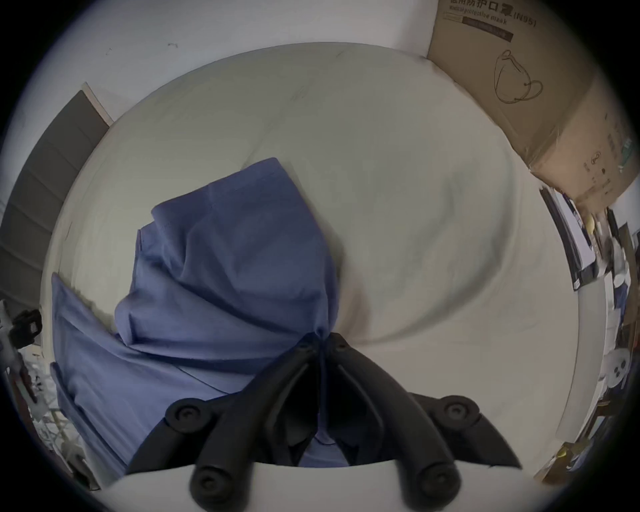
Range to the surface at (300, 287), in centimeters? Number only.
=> 11.3
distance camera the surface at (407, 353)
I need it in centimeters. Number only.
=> 9.4
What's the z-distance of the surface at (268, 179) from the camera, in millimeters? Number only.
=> 135
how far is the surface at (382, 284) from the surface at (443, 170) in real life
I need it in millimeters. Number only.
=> 123
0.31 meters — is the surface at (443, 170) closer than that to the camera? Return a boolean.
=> True
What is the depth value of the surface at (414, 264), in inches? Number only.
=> 4.4
